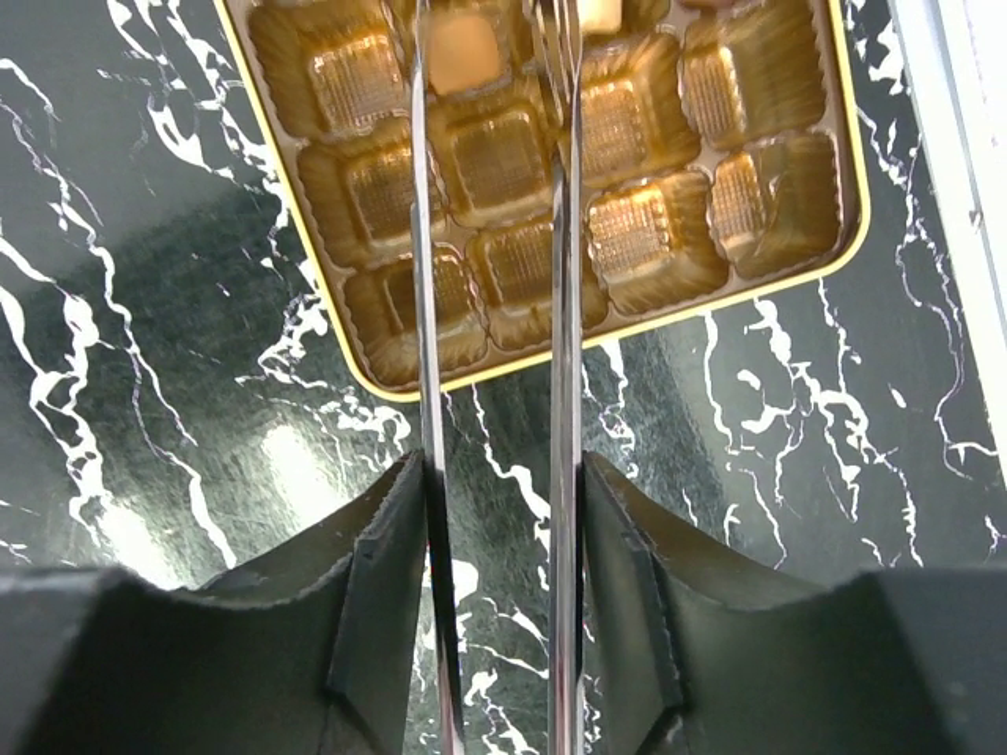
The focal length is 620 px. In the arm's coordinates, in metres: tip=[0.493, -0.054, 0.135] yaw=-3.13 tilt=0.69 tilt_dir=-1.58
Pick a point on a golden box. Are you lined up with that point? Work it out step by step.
Golden box: at (630, 326)
Going straight down, the gripper lands at: (502, 379)
Offset right in the picture ~ 0.043 m
Offset up in the picture ~ 0.027 m
Picture right, in the arm's axes = (cos(yaw), sin(yaw)) = (cos(-3.13), sin(-3.13)) = (-1.000, -0.012)
Picture up, in the arm's axes = (-sin(yaw), cos(yaw)) = (0.012, -1.000)
Move = offset right * picture right + offset up * picture up = 0.043 * (-1.000, -0.012) + 0.027 * (0.012, -1.000) = (-0.043, -0.028) m
Goal = tip + move = (0.493, -0.054) + (-0.043, -0.028) = (0.450, -0.082) m
Distance to move = sqrt((-0.043)**2 + (-0.028)**2) = 0.051 m
Lined up (within 0.02 m)? 0.051 >= 0.02, so no
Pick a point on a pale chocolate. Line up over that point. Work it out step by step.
Pale chocolate: at (463, 57)
Going straight down, the gripper lands at: (502, 379)
Offset right in the picture ~ -0.013 m
Offset up in the picture ~ 0.122 m
Picture right, in the arm's axes = (cos(yaw), sin(yaw)) = (cos(-3.13), sin(-3.13)) = (-1.000, -0.012)
Picture up, in the arm's axes = (-sin(yaw), cos(yaw)) = (0.012, -1.000)
Move = offset right * picture right + offset up * picture up = -0.013 * (-1.000, -0.012) + 0.122 * (0.012, -1.000) = (0.014, -0.122) m
Goal = tip + move = (0.493, -0.054) + (0.014, -0.122) = (0.507, -0.176) m
Distance to move = sqrt(0.014**2 + (-0.122)**2) = 0.123 m
Lined up before moving (within 0.02 m)? 0.123 >= 0.02, so no
